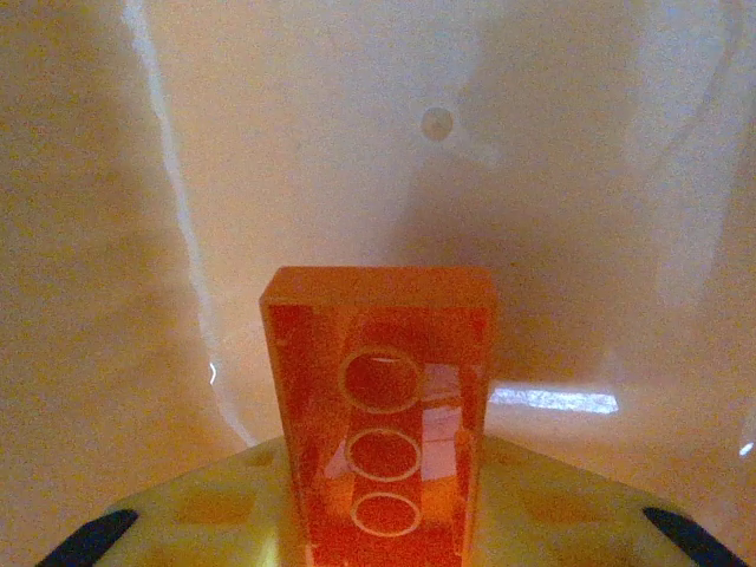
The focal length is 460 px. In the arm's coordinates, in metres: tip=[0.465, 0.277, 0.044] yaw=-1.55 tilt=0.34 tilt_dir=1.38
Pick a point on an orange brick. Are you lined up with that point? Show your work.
Orange brick: at (378, 390)
Spot straight below the gripper: (386, 460)
Offset right in the picture: about 0.002 m
Offset up in the picture: about 0.024 m
Picture right, in the arm's axes = (cos(yaw), sin(yaw)) = (cos(-1.55), sin(-1.55)) = (0.021, -1.000)
Picture up, in the arm's axes = (-sin(yaw), cos(yaw)) = (1.000, 0.021)
Move = offset right * picture right + offset up * picture up = 0.002 * (0.021, -1.000) + 0.024 * (1.000, 0.021) = (0.024, -0.001) m
Goal = tip + move = (0.465, 0.277) + (0.024, -0.001) = (0.489, 0.276) m
Length of the move = sqrt(0.024^2 + (-0.001)^2) = 0.024 m
Lined up (within 0.02 m)? 0.024 >= 0.02, so no
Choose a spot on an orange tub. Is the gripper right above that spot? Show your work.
Orange tub: at (354, 142)
Spot straight below the gripper: (386, 460)
Offset right in the picture: about -0.013 m
Offset up in the picture: about 0.059 m
Picture right, in the arm's axes = (cos(yaw), sin(yaw)) = (cos(-1.55), sin(-1.55)) = (0.021, -1.000)
Picture up, in the arm's axes = (-sin(yaw), cos(yaw)) = (1.000, 0.021)
Move = offset right * picture right + offset up * picture up = -0.013 * (0.021, -1.000) + 0.059 * (1.000, 0.021) = (0.059, 0.014) m
Goal = tip + move = (0.465, 0.277) + (0.059, 0.014) = (0.524, 0.291) m
Length of the move = sqrt(0.059^2 + 0.014^2) = 0.061 m
Lined up (within 0.02 m)? 0.061 >= 0.02, so no
